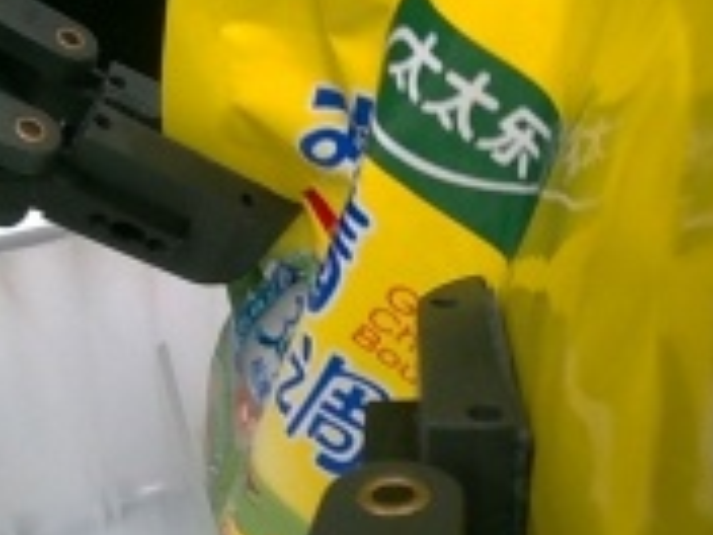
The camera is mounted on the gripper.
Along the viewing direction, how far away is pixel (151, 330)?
approx. 212 mm
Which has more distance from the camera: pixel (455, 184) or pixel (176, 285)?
pixel (176, 285)
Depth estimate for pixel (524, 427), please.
approx. 79 mm
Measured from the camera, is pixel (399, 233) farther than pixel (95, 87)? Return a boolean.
false
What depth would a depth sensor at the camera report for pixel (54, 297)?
approx. 195 mm
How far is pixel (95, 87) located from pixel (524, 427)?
approx. 119 mm
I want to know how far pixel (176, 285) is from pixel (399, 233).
approx. 108 mm
